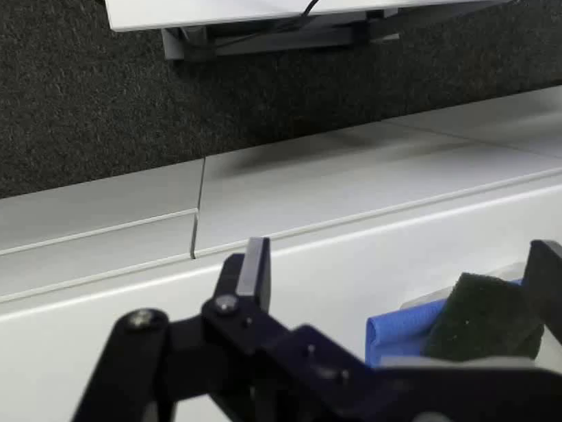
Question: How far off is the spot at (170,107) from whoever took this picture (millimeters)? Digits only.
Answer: 1257

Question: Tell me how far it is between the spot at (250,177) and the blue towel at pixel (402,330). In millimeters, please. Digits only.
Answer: 488

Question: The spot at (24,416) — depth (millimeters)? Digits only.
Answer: 462

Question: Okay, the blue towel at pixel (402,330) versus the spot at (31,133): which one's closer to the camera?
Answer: blue towel at pixel (402,330)

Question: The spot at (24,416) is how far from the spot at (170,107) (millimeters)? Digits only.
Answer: 909

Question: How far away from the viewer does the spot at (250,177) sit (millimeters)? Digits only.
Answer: 839

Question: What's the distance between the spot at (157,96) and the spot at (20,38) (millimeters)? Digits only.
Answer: 323

